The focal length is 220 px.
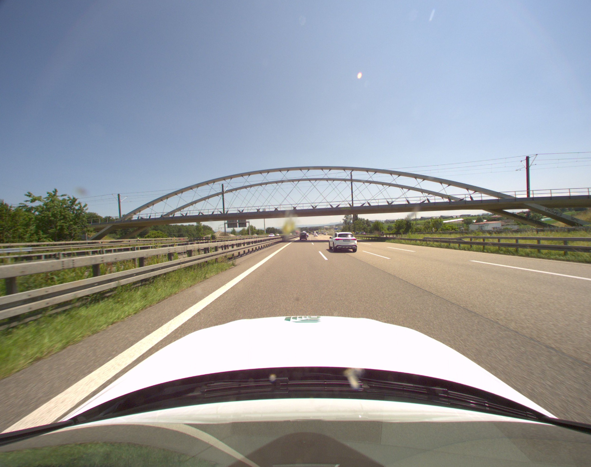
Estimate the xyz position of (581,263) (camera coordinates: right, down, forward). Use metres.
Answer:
(12.91, 1.42, 10.14)

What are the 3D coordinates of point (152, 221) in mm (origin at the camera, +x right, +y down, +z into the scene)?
(-32978, -2408, 49432)

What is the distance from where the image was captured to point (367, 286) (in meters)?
6.15

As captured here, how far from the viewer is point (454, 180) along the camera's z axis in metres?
36.3

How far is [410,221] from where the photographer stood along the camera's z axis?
71634 mm

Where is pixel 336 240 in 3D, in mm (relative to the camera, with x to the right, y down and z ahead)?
(2788, 598, 16862)

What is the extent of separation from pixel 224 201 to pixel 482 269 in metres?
51.2

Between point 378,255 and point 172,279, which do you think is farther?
point 378,255

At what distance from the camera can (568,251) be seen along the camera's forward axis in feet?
39.7

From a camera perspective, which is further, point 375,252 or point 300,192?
point 300,192

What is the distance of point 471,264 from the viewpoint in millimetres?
10188

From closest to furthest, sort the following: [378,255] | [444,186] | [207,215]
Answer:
1. [378,255]
2. [444,186]
3. [207,215]

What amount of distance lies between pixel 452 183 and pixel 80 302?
4484 cm

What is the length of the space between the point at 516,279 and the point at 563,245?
341 inches

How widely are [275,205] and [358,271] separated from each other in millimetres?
35536

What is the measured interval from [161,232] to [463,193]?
52.2m

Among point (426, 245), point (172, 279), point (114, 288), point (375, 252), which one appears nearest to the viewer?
point (114, 288)

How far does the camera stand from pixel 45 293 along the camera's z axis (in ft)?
11.6

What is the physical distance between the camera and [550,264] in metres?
10.0

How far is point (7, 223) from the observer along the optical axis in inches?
754

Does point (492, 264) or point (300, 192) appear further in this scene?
point (300, 192)

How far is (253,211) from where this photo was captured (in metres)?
43.8

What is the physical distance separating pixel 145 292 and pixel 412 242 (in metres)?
28.6
